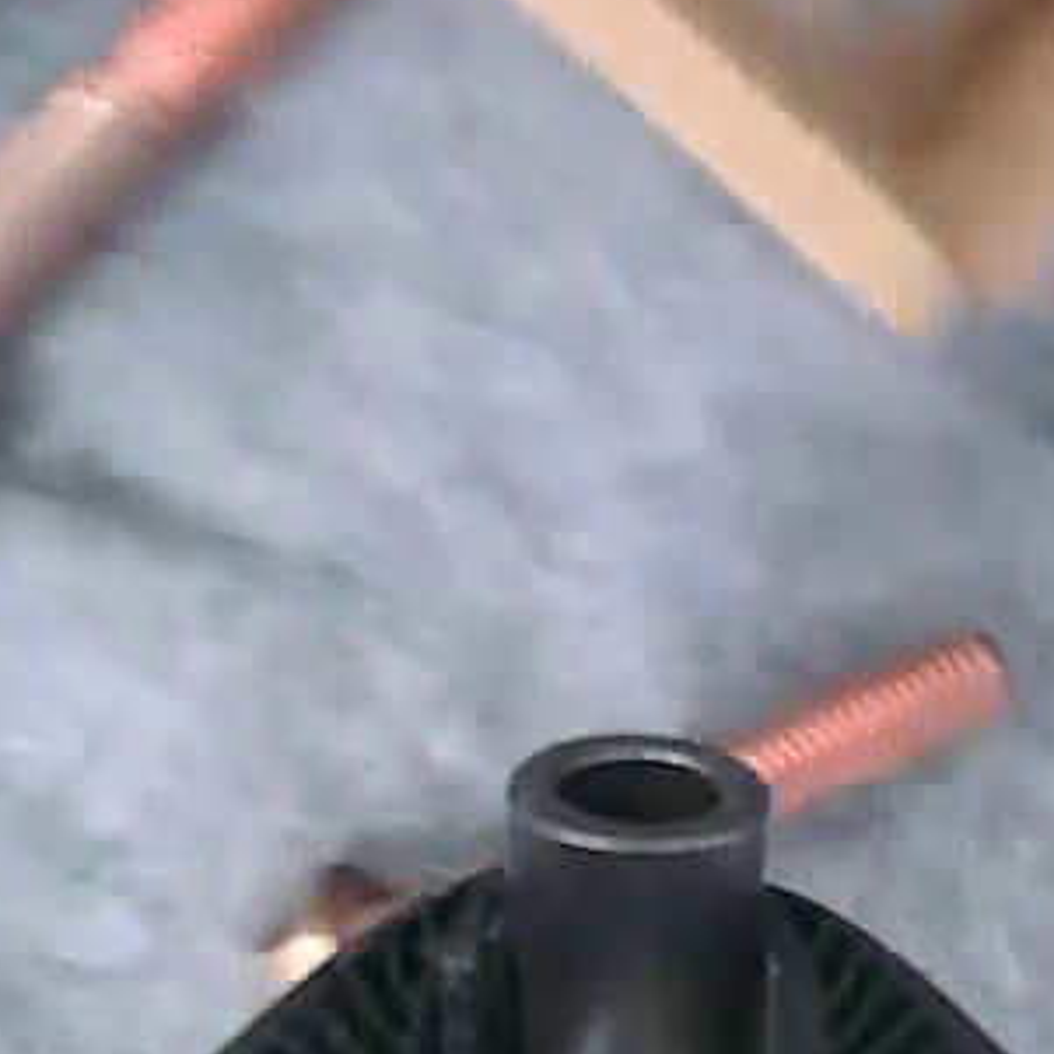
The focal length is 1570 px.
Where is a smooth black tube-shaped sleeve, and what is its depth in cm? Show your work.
Pixel: (635, 831)
Edge pixels: (518, 997), (752, 1006)
Span in the image = √((752 - 518)² + (1006 - 997)²) = 234 px
Actual span ≈ 1.7 cm
Distance = focal length · actual span / span in the image = 1570 · 1.7 / 234 = 11.4 cm
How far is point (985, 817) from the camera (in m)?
0.153
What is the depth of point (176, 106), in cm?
13.3
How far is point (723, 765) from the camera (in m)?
0.116
